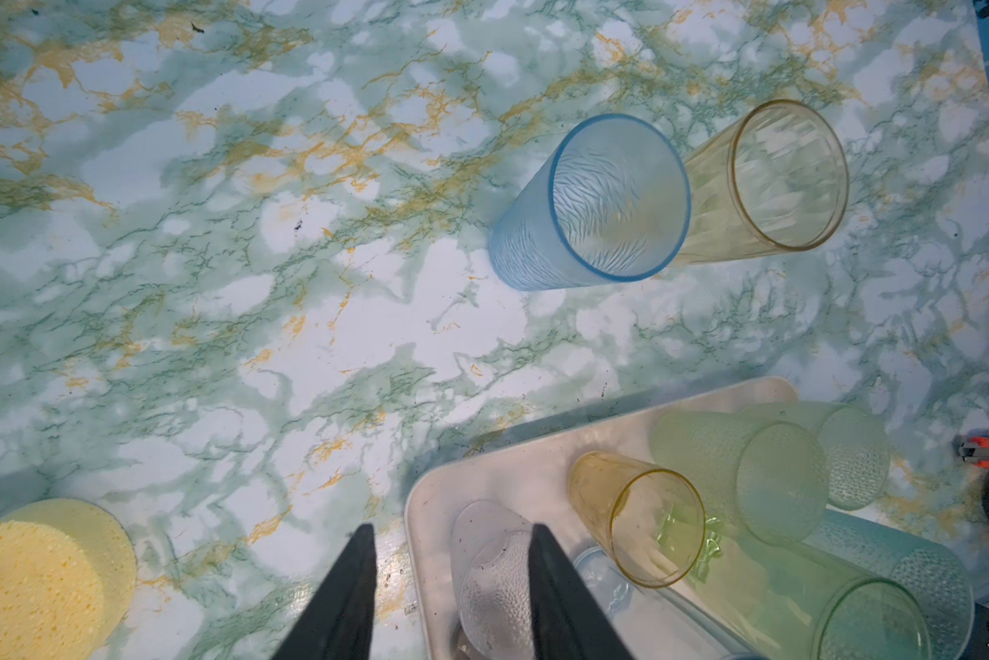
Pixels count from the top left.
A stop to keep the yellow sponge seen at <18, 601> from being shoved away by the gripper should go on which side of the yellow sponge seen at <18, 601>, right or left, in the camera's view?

Left.

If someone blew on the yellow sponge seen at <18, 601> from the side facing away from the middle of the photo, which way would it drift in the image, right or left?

Right.

